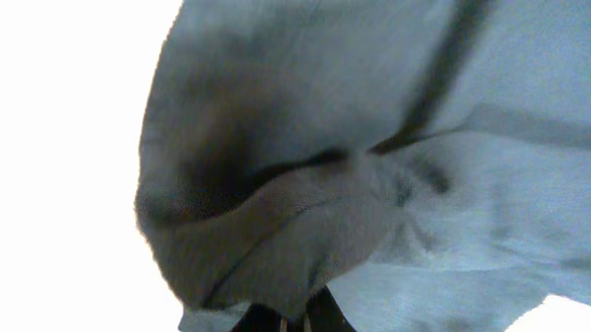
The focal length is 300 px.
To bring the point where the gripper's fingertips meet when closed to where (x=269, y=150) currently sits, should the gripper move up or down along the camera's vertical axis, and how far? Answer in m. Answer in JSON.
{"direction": "up", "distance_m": 0.041}

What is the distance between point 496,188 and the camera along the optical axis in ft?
0.447

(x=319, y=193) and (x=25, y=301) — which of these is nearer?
(x=319, y=193)

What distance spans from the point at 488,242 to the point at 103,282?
193mm

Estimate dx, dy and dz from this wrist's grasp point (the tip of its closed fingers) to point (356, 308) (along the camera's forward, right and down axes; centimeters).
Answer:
(5.9, 3.2, 3.9)

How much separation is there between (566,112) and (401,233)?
0.301ft

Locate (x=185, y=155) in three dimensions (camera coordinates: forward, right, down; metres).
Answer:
(0.136, -0.051, -0.005)

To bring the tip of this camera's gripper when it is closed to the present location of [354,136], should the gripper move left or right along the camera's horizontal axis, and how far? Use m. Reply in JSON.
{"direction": "right", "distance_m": 0.027}

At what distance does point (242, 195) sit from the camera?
5.43 inches

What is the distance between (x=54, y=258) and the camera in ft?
0.496

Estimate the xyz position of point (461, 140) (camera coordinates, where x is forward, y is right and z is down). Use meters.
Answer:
(0.133, 0.073, -0.012)

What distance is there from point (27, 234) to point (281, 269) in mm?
146

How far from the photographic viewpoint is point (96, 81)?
133mm

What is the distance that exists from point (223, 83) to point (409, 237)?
0.109 m

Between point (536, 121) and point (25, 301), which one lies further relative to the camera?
point (25, 301)

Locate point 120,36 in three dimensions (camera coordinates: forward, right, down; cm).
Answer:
(13.0, -7.7, -5.7)

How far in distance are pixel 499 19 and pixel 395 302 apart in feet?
0.454

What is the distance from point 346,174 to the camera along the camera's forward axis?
0.133m

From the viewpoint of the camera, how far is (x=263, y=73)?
0.130 meters

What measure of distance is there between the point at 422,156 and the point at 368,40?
0.184 feet

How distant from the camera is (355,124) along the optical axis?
0.134 meters

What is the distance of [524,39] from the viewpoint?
4.99 inches

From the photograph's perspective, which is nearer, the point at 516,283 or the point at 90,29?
the point at 90,29

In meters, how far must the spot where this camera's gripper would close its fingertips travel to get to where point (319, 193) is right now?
0.042

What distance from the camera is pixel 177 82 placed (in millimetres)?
132
